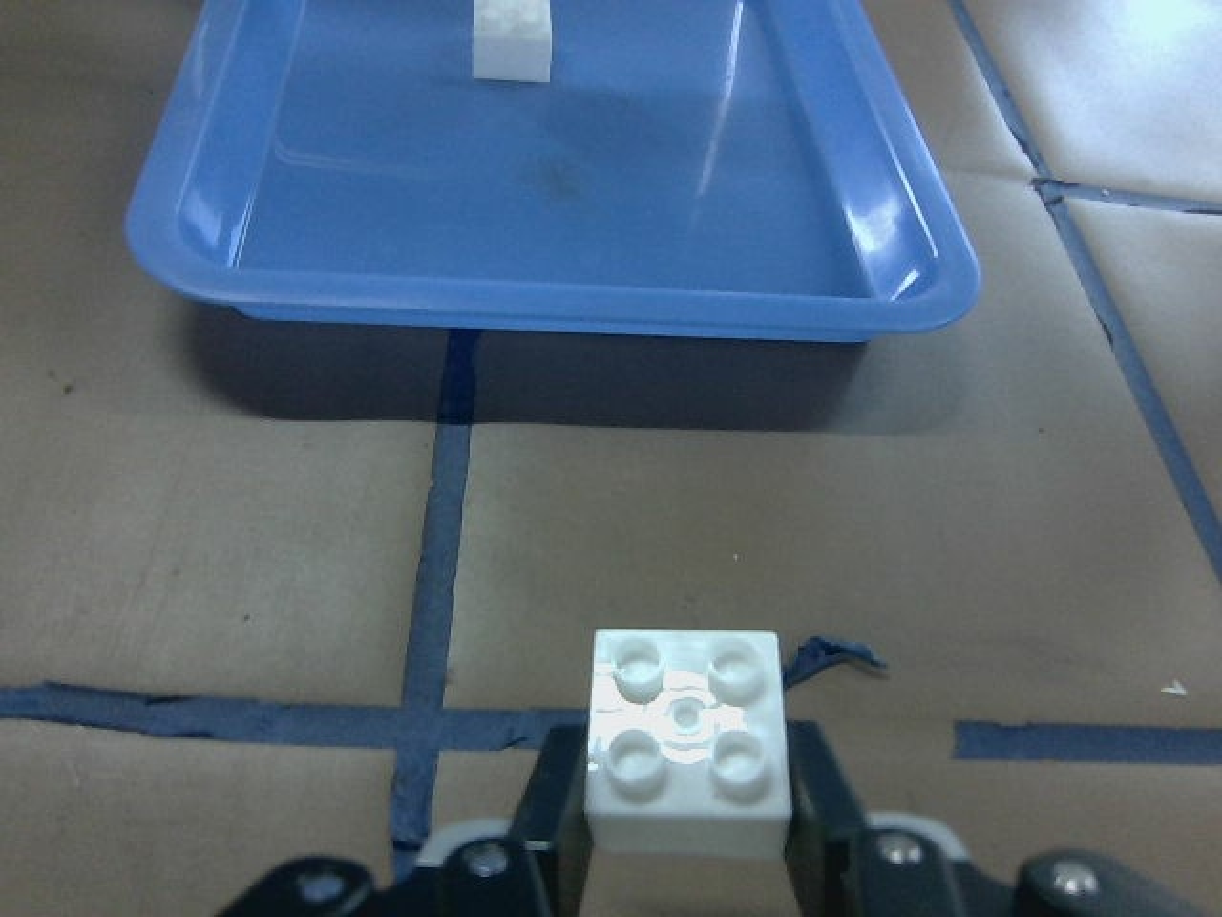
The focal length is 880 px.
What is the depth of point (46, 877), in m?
0.180
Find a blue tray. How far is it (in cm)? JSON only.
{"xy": [554, 306], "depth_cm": 25.4}
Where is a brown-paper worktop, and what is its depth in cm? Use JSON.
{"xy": [230, 572], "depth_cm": 22.6}
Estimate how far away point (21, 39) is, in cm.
35.1
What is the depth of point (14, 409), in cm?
24.6
